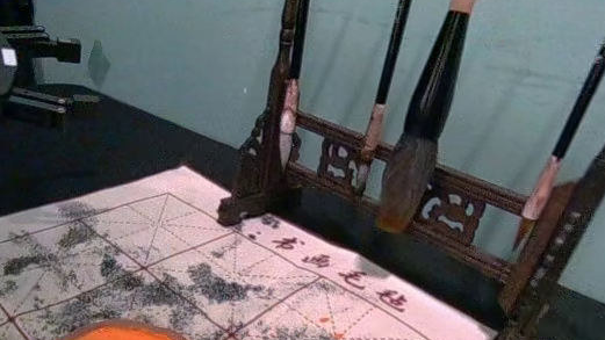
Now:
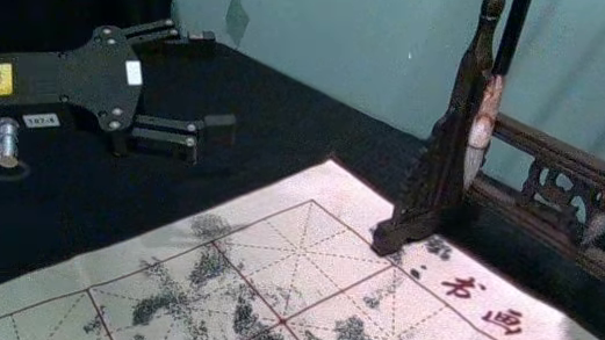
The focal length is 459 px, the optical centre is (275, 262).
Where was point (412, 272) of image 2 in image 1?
[250, 235]
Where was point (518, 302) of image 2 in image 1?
[327, 250]
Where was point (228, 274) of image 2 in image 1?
[94, 240]
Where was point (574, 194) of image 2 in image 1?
[349, 159]
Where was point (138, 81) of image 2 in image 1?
[14, 63]
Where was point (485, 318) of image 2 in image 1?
[304, 260]
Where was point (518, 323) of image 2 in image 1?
[327, 261]
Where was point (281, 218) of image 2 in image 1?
[141, 204]
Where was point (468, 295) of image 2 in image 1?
[291, 247]
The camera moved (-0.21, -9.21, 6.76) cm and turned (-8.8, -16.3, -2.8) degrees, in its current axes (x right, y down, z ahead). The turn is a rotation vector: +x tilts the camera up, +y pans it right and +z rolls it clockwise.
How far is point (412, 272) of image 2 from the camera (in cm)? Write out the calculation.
In image 1: (250, 235)
Lens distortion: small
Corrected for the turn = (250, 235) rotated by (8.8, 16.3, 2.8) degrees = (387, 163)
Shift in y = 163 - 272 = -109 px
Pixels from centre = 163 - 262 = -99 px
Depth = (focal length * move down - pixels from centre * move ahead) / shift = (459 * (-9.21) - (-99) * 6.76) / (-109) = (-4227.39 - (-669.24)) / (-109) = -3558.15 / (-109) = 32.6 cm
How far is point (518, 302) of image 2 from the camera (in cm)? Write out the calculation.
In image 1: (327, 250)
Lens distortion: small
Corrected for the turn = (327, 250) rotated by (8.8, 16.3, 2.8) degrees = (472, 181)
Shift in y = 181 - 302 = -121 px
Pixels from centre = 181 - 262 = -81 px
Depth = (focal length * move down - pixels from centre * move ahead) / shift = (459 * (-9.21) - (-81) * 6.76) / (-121) = (-4227.39 - (-547.56)) / (-121) = -3679.83 / (-121) = 30.4 cm
